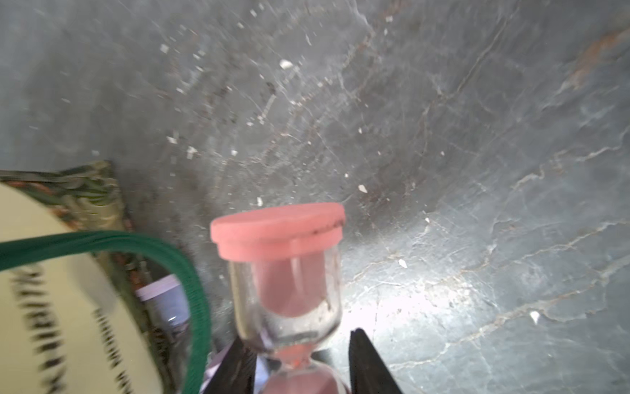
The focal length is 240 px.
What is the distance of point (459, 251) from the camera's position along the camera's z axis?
0.160 m

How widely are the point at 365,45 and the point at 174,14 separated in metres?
0.170

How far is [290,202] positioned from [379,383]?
0.142 metres

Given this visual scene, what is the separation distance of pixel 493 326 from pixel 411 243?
0.070 metres

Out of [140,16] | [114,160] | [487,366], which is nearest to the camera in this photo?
[487,366]

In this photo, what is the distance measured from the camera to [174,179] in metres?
0.226

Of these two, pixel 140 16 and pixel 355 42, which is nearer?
pixel 355 42

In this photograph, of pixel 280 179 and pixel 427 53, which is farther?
pixel 280 179

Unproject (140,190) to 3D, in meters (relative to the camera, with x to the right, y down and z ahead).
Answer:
(-0.178, -0.006, 0.240)

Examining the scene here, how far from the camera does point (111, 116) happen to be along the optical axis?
0.795 ft

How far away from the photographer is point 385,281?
0.176 m

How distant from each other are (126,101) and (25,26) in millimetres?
172

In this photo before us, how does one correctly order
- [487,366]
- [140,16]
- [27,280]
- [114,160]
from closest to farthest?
[27,280]
[487,366]
[140,16]
[114,160]

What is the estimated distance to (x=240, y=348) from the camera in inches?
2.85

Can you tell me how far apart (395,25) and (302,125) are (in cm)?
8.5

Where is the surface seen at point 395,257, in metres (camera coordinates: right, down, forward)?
(0.057, 0.040, 0.173)

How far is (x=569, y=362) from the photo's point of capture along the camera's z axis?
5.84 inches

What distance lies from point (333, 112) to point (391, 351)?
0.169 meters

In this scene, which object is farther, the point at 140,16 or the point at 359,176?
the point at 140,16

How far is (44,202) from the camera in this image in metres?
0.185

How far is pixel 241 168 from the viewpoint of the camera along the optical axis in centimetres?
20.3

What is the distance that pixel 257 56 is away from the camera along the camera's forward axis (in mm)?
189

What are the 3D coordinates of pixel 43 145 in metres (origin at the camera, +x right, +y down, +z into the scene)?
(-0.324, -0.057, 0.279)
